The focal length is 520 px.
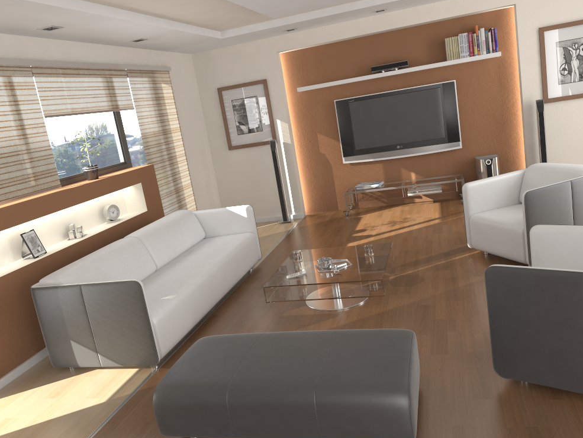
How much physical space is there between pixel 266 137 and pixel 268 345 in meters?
4.89

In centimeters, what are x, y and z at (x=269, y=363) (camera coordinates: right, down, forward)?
(-11, 73, 265)

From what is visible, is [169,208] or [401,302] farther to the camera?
[169,208]

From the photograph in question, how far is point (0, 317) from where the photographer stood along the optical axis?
3.76 metres

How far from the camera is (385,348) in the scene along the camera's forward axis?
2611 mm

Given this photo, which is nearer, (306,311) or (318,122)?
(306,311)

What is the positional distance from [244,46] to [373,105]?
6.37 feet

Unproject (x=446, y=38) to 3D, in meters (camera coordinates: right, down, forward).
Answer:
(1.98, -2.31, 6.71)

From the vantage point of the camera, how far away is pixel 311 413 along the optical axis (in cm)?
239

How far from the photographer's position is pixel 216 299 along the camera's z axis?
442 cm

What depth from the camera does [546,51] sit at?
6.24m

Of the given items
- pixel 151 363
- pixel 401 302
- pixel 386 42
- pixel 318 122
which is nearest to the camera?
pixel 151 363

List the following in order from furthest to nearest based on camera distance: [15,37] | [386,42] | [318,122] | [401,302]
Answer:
[318,122]
[386,42]
[15,37]
[401,302]

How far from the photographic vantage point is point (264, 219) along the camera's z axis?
25.2 ft

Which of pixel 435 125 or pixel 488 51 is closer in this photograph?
pixel 488 51

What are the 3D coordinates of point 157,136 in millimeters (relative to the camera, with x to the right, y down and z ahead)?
(-1595, -981, 6245)

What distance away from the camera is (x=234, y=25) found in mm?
6125

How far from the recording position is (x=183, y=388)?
2.60 metres

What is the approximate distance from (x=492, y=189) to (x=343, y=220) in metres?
2.48

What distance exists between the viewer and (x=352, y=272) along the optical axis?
13.0ft

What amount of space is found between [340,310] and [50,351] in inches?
83.9

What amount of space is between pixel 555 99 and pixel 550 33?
766mm

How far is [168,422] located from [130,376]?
3.42 feet
